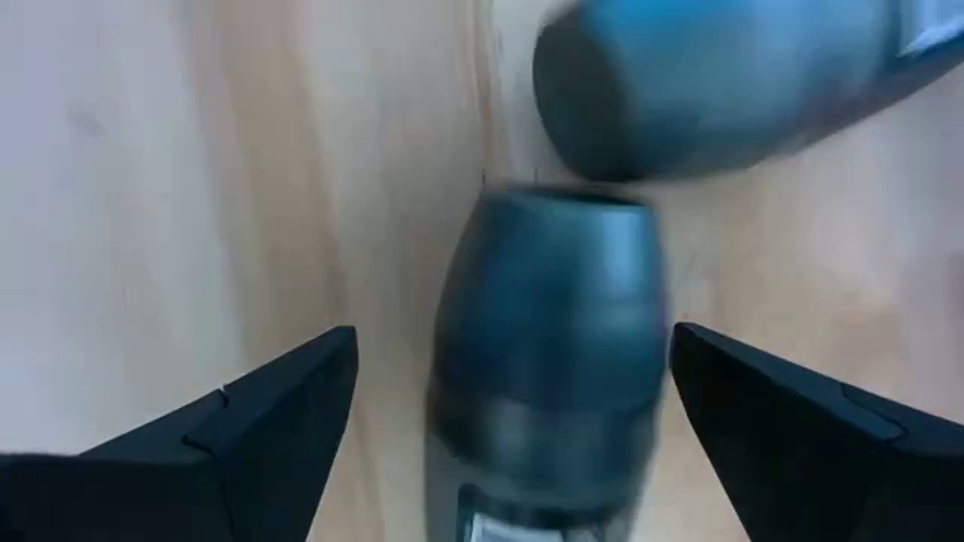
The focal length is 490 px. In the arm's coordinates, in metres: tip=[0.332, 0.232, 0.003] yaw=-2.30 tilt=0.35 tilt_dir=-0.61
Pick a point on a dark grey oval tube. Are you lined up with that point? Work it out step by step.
Dark grey oval tube: pixel (547, 368)
Going straight down, the gripper lands at: (527, 352)
Offset right in the image ≈ 0.001 m
Offset up in the image ≈ 0.003 m
Image right, in the arm's axes = (cos(yaw), sin(yaw)) = (cos(-2.30), sin(-2.30)) = (-0.666, -0.746)
Image up, in the arm's axes = (-sin(yaw), cos(yaw)) = (0.746, -0.666)
Move = offset right × image right + offset up × image up = 0.001 × (-0.666, -0.746) + 0.003 × (0.746, -0.666) = (0.002, -0.003) m
New position = tip + move = (0.332, 0.232) + (0.002, -0.003) = (0.334, 0.229) m
Length of the move = √(0.002² + (-0.003)²) = 0.004 m
Lined up (within 0.02 m)? 0.004 < 0.02, so yes
